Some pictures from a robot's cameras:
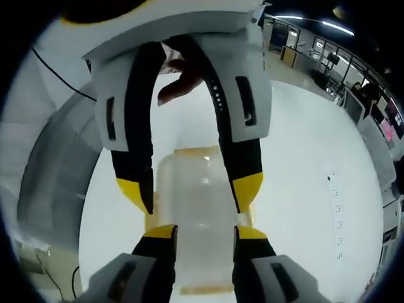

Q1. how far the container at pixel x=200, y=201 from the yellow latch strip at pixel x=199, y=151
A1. 10.2 centimeters

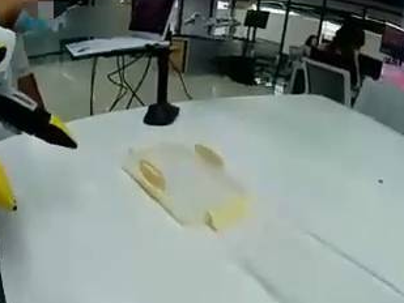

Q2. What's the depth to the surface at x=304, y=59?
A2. 189.6 centimeters

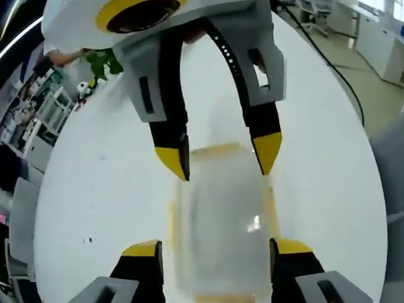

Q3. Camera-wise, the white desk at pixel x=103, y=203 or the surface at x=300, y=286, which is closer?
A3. the surface at x=300, y=286

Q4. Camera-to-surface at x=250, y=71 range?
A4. 8.2 centimeters

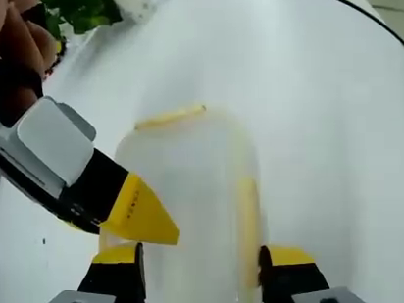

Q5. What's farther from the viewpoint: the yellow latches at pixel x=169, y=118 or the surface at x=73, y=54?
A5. the surface at x=73, y=54

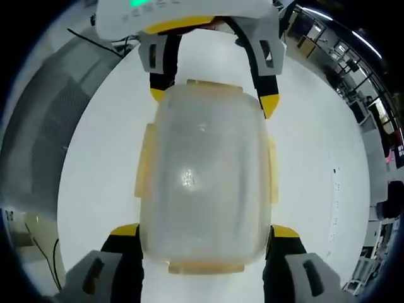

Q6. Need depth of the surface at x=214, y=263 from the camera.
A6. 8.1 centimeters

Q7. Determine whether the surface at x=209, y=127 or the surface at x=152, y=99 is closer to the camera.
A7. the surface at x=209, y=127

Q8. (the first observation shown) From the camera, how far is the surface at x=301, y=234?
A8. 17.1 centimeters

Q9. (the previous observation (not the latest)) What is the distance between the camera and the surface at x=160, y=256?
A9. 19.0 centimeters

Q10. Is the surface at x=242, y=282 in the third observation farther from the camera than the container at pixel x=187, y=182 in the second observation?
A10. no

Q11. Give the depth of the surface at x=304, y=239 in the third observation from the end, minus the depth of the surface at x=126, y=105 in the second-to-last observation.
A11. -13.7 centimeters

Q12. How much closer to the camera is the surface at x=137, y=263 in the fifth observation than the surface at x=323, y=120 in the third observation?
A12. 18.3 centimeters

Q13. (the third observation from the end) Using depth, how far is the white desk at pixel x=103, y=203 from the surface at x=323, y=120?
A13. 48.5 centimeters

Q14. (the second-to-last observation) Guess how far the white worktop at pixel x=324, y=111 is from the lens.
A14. 18.2 centimeters

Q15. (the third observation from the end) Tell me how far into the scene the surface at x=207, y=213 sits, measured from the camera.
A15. 23.3 centimeters

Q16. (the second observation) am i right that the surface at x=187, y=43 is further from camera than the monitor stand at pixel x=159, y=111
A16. yes

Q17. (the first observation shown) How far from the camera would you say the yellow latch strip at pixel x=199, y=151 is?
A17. 26.7 centimeters

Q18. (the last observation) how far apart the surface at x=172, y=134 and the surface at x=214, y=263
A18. 10.7 centimeters

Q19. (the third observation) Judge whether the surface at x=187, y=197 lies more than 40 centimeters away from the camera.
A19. no

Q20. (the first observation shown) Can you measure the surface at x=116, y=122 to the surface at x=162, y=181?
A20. 18.6 centimeters

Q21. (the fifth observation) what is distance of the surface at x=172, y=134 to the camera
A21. 10.0 centimeters

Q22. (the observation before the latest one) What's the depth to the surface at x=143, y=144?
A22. 25.6 centimeters

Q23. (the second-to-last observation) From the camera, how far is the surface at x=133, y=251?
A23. 8.9 centimeters

